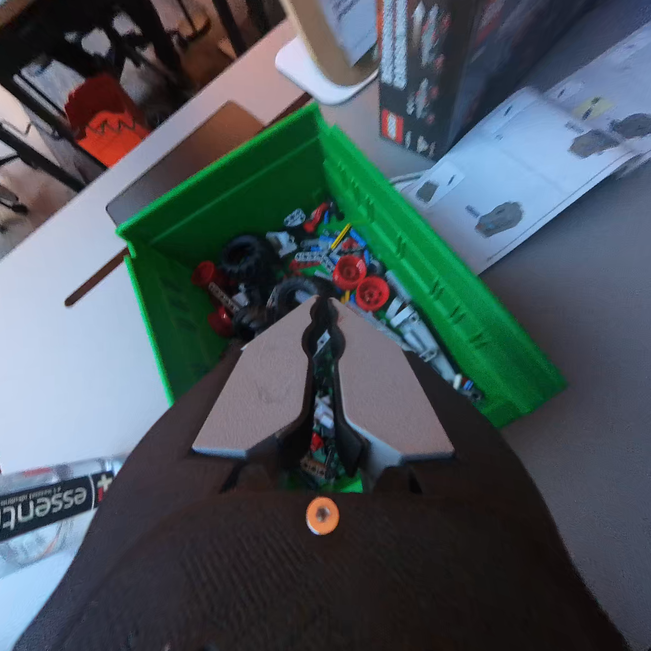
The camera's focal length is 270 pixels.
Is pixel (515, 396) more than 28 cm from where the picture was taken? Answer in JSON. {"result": false}
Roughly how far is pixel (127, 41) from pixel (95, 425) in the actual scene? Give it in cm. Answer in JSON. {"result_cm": 244.6}
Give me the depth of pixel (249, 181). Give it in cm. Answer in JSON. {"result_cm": 26.2}
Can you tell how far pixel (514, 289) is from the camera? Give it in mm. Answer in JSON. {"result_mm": 256}
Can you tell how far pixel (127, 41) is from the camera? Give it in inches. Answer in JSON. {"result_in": 64.8}
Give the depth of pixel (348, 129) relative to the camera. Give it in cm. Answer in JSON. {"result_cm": 35.3}
